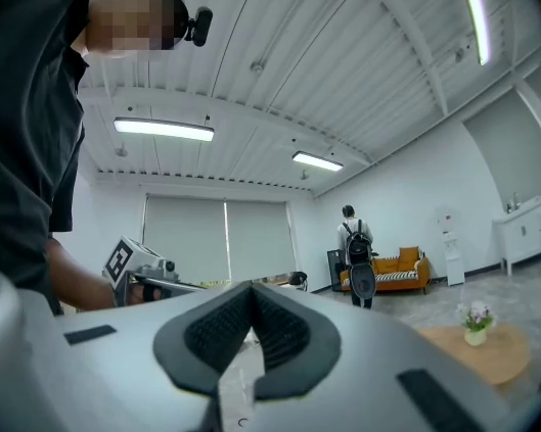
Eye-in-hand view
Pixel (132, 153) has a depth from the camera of 1.90 metres.
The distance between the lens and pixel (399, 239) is 2.80 metres.
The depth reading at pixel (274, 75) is 1.34 metres.
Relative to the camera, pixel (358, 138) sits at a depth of 2.58 metres.
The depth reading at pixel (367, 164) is 3.20 metres.
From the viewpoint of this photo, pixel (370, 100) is 1.73 metres away.
